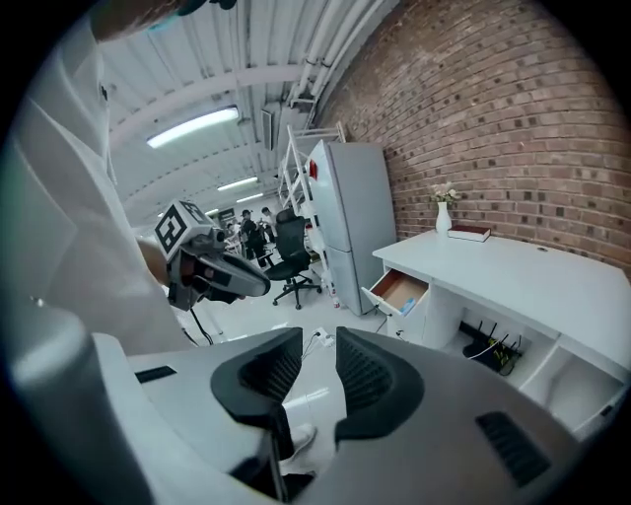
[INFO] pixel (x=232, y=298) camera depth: 0.8 feet
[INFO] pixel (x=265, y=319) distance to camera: 5.7 feet
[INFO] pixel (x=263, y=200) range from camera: 15.2 feet
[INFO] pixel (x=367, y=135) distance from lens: 4.2 feet
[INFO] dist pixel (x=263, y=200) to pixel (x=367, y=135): 13.3 feet
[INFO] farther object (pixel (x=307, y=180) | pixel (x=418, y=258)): pixel (x=307, y=180)
